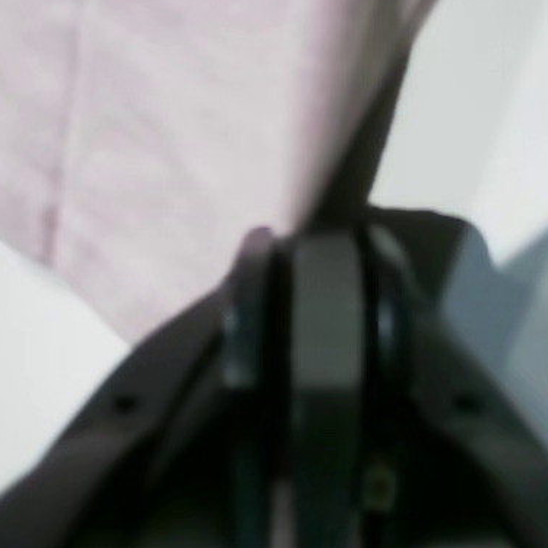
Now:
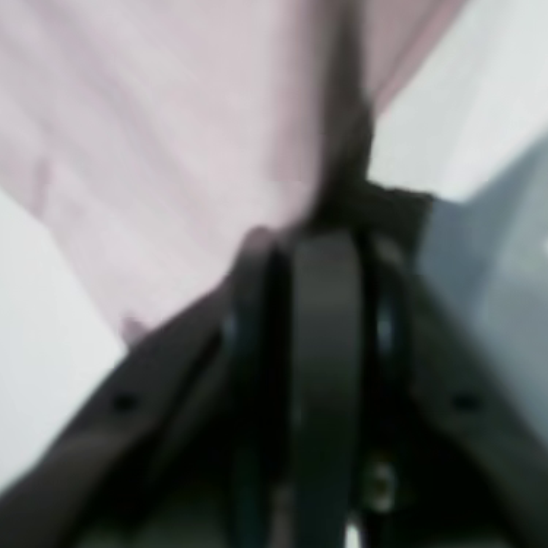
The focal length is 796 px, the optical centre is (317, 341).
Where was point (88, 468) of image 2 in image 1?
on the gripper
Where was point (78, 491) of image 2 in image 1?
on the gripper
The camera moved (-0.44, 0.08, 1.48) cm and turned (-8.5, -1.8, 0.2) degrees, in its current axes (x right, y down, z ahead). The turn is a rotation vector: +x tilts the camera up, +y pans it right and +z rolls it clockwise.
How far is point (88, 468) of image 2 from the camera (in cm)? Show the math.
Same point in image 1: it moves with the camera, so can't triangulate
Estimated depth ≈ 7.5 cm
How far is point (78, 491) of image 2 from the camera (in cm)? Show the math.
Same point in image 1: it moves with the camera, so can't triangulate
Estimated depth ≈ 7.2 cm
